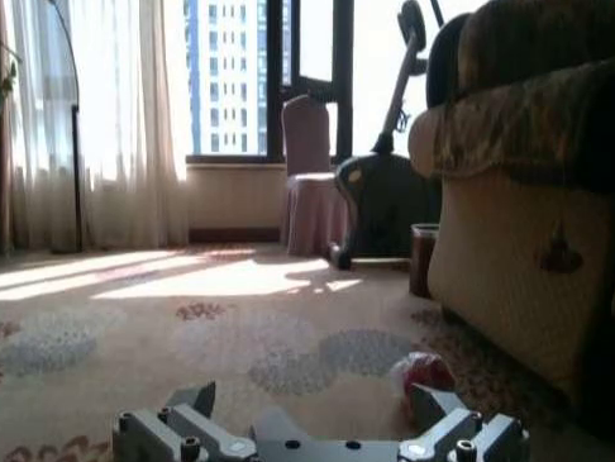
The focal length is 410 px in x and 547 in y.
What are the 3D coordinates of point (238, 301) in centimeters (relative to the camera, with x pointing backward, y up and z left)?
(-192.1, -25.1, 32.7)

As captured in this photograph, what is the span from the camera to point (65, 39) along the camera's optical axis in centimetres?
300.5

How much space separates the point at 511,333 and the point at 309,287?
1.108m

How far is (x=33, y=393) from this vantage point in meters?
1.127

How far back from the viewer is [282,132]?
3341 mm

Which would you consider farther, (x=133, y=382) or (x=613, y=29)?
(x=613, y=29)

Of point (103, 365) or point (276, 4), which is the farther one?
point (276, 4)

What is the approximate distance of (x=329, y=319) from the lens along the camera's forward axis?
1.726 m

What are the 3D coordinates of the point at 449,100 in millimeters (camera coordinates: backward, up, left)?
(-1587, 366, -533)

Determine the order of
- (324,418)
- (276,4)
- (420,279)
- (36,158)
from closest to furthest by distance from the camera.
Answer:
(324,418) < (420,279) < (36,158) < (276,4)

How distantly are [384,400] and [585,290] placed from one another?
54.1cm

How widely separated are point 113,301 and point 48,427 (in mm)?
948

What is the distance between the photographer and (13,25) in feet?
9.587

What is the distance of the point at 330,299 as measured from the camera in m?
2.002

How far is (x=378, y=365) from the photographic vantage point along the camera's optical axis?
134.7 centimetres

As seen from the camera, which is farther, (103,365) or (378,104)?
(378,104)

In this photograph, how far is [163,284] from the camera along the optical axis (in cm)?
217.7

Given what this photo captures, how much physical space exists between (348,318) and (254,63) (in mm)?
2264

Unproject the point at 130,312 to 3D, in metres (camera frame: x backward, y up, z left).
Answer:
(-1.770, -0.267, 0.777)

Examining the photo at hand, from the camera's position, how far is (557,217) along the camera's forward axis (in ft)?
3.711

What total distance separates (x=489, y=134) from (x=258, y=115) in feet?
8.424

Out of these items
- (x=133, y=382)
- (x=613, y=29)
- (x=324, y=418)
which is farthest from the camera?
(x=613, y=29)

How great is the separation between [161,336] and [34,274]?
1.340 meters
